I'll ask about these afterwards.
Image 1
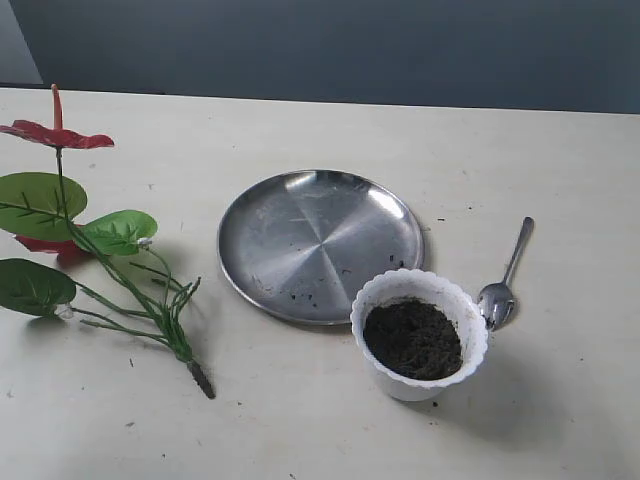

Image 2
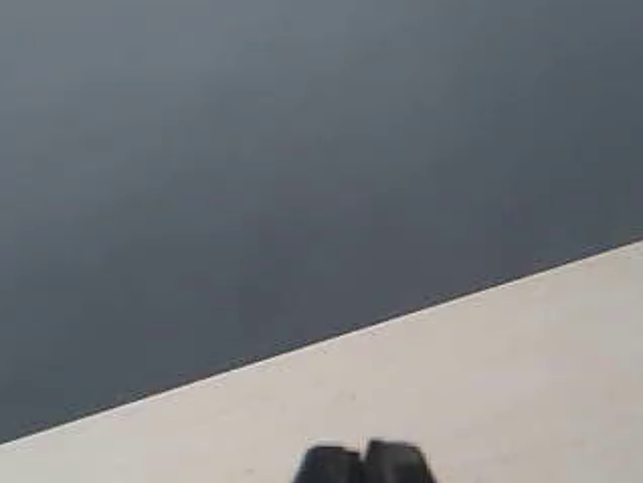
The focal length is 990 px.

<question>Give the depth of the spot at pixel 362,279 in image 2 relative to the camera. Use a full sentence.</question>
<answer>The spot at pixel 362,279 in image 2 sits 782 mm from the camera.</answer>
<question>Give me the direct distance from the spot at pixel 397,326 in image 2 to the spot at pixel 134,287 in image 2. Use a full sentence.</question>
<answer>In the real scene, the spot at pixel 397,326 in image 2 and the spot at pixel 134,287 in image 2 are separated by 238 mm, point to point.</answer>
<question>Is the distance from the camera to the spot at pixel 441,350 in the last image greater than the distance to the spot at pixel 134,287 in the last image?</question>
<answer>No.</answer>
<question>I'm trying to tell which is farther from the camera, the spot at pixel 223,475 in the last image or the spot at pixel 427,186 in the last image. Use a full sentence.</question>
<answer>When the spot at pixel 223,475 in the last image and the spot at pixel 427,186 in the last image are compared by camera distance, the farther is the spot at pixel 427,186 in the last image.</answer>
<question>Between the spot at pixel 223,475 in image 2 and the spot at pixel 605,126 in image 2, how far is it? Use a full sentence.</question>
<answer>The straight-line distance between the spot at pixel 605,126 in image 2 and the spot at pixel 223,475 in image 2 is 401 mm.</answer>
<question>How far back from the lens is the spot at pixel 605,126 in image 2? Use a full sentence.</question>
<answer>The estimated depth of the spot at pixel 605,126 in image 2 from the camera is 754 mm.</answer>
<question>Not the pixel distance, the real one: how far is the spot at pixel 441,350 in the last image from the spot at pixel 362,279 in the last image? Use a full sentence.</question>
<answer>The distance from the spot at pixel 441,350 in the last image to the spot at pixel 362,279 in the last image is 175 mm.</answer>
